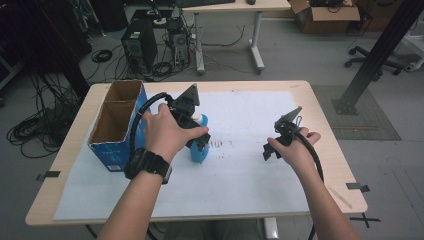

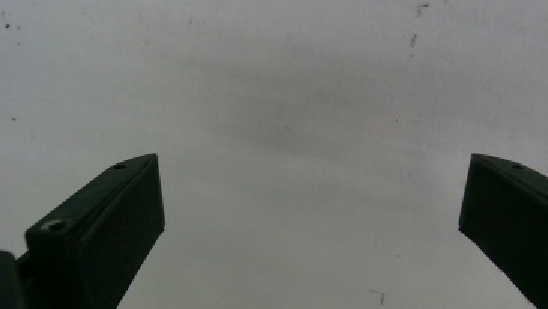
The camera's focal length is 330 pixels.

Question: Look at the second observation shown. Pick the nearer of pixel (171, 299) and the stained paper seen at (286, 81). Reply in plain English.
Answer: I'd say the stained paper seen at (286, 81).

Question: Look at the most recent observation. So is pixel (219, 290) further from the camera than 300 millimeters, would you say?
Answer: No

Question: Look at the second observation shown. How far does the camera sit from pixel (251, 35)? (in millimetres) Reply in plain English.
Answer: About 125 millimeters from the camera.

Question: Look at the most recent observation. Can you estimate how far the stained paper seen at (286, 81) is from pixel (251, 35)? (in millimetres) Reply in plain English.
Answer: approx 22 millimeters

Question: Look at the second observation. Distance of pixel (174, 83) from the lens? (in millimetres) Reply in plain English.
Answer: 135 millimeters or so.

